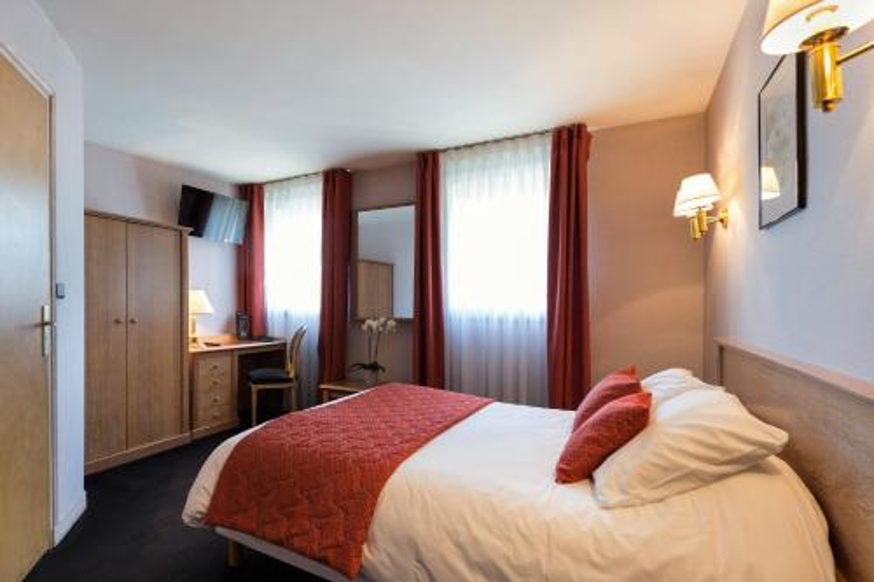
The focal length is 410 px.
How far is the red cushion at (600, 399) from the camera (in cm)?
181.2
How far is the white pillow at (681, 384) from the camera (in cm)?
184.2
